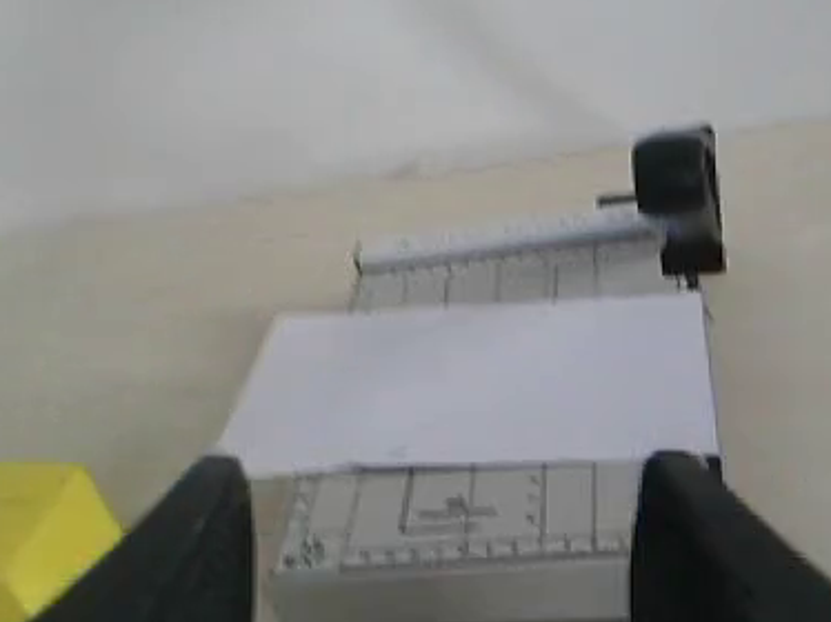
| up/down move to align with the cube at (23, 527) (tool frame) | 8.3 inches down |
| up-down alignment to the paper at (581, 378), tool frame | 6.3 inches down |
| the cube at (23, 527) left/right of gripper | left |
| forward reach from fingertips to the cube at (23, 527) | 11.9 inches |
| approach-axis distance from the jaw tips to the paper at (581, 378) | 13.3 inches |
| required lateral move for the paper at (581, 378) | right |
